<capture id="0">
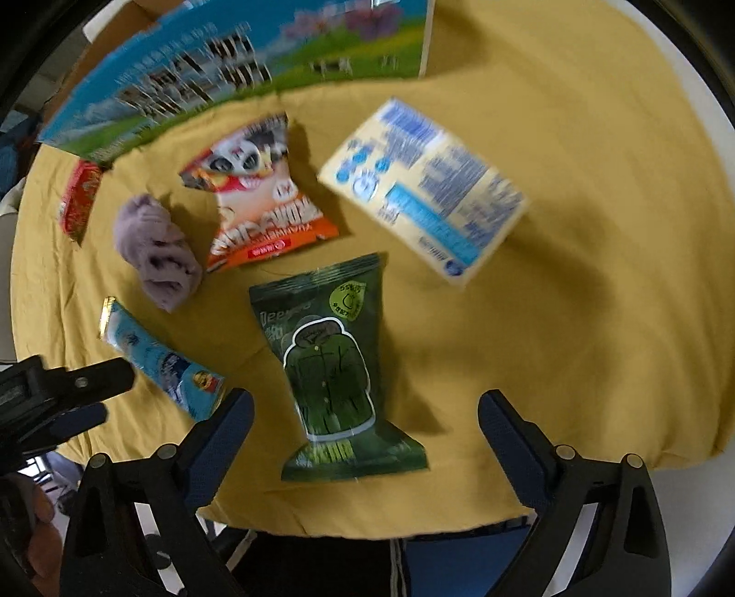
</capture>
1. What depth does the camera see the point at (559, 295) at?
186 mm, roughly.
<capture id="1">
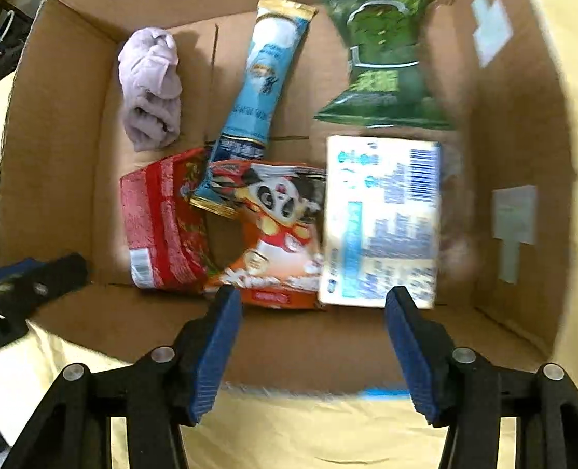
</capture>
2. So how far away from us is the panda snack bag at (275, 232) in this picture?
Maybe 180 mm.
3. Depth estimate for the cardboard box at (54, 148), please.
Roughly 210 mm.
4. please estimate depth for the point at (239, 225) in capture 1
Close to 230 mm.
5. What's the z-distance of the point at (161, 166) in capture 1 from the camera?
Roughly 208 mm from the viewpoint.
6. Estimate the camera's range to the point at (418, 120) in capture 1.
About 168 mm.
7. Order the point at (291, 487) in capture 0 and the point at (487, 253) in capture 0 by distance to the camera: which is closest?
The closer one is the point at (487, 253) in capture 0.
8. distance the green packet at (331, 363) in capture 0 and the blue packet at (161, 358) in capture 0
It comes to 159 mm.
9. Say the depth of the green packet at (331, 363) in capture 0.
Its depth is about 194 mm.
